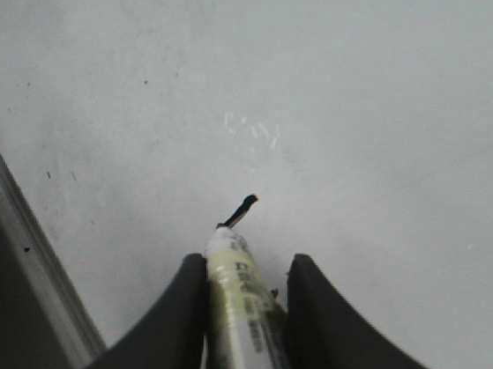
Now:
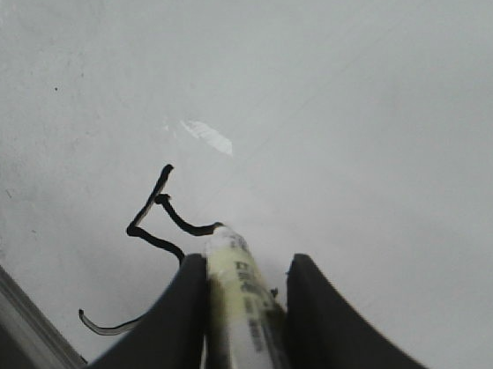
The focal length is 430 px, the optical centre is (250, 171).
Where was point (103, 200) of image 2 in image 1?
[171, 209]
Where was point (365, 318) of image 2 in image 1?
on the gripper
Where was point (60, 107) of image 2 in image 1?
[146, 102]
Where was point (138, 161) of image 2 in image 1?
[218, 180]
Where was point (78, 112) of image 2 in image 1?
[165, 112]
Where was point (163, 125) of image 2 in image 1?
[254, 151]
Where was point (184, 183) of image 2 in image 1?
[264, 218]
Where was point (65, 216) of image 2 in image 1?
[128, 214]
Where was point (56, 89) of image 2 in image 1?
[145, 82]
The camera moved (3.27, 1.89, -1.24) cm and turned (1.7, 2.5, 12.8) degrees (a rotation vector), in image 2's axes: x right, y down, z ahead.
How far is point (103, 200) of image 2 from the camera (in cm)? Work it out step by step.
Same point in image 1: (171, 209)
Lens distortion: small
With the camera's turn undone = (171, 209) rotated by (-1.7, -2.5, -12.8) degrees = (163, 241)
Shift in x = 163 - 103 = 60 px
Pixels from centre = 163 - 250 = -87 px
Depth = (focal length * move right - pixels from centre * move ahead) / shift = (430 * 3.27 - (-87) * (-1.24)) / 60 = (1406.1 - 107.88) / 60 = 1298.22 / 60 = 21.6 cm
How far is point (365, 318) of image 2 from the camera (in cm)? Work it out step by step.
Same point in image 1: it moves with the camera, so can't triangulate
Depth ~ 15.4 cm
